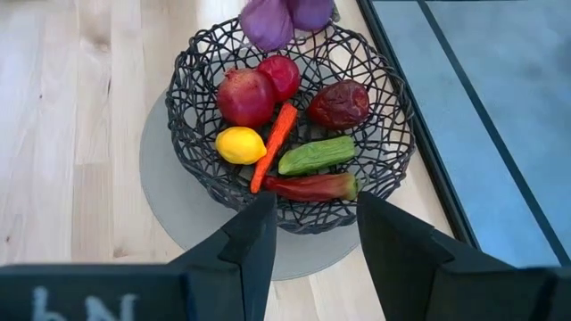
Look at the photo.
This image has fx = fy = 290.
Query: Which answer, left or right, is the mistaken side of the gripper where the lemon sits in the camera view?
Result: right
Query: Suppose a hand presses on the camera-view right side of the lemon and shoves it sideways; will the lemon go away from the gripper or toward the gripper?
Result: away from the gripper
